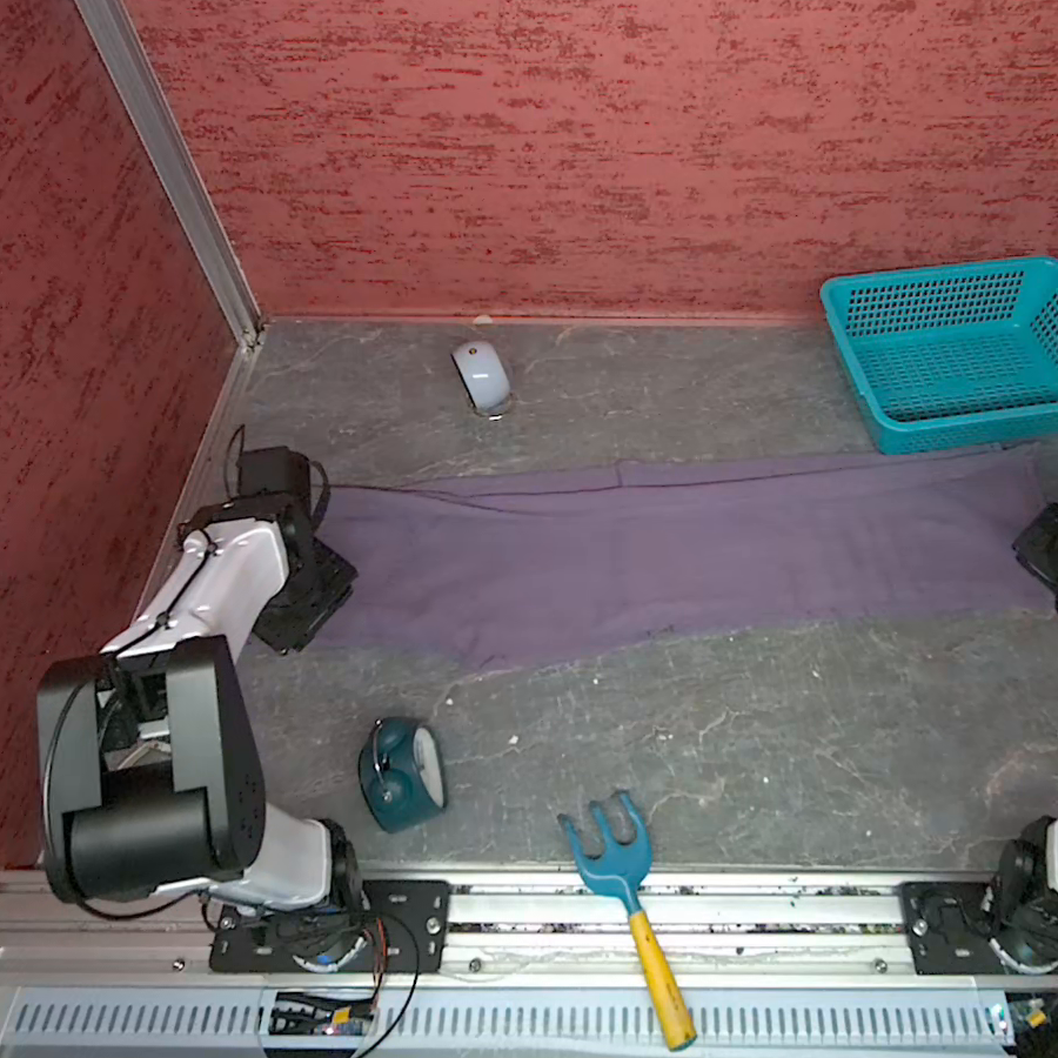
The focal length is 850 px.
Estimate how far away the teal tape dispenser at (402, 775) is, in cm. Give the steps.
Physical size ≈ 9.7 cm
Endpoints: (402, 720), (402, 830)
Size in the image = 830 − 720 = 110 px
Distance from the camera = focal length × physical size / size in the image = 850 × 9.7 / 110 = 75.0 cm
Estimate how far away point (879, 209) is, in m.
1.12
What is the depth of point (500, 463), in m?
1.08
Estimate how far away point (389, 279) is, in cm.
122.7
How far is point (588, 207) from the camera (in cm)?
110.7
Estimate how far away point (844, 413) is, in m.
1.14
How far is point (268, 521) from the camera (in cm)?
64.2
